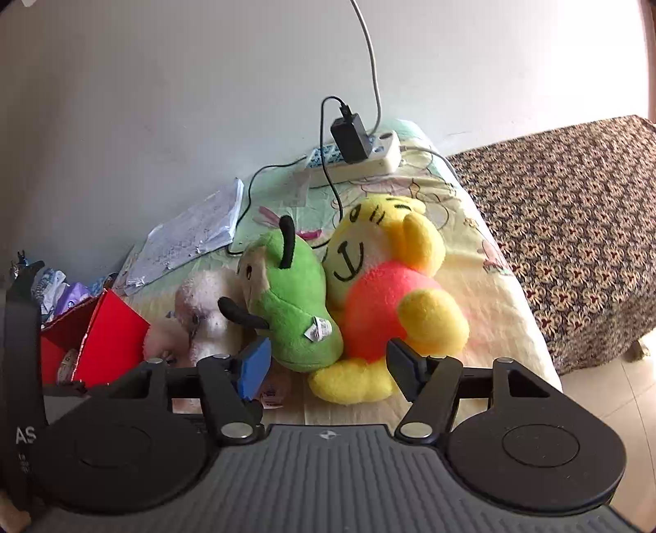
How far is point (515, 314) from me, looking through this camera? Roughly is fine. Write numbers in words.
twenty-three centimetres
How far apart are point (265, 417) and point (579, 335) in real space, point to point? Roughly is fine. Write numbers in words.
forty centimetres
distance camera point (265, 417)
Roughly is fine. Write numbers in words.
twenty-six centimetres
Quick one: depth of point (151, 188)? Roughly is fine. Write numbers in words.
sixty-six centimetres
Work out how far point (411, 97) is from point (515, 314). Roughly is fine. Write numbers in words.
fifty centimetres
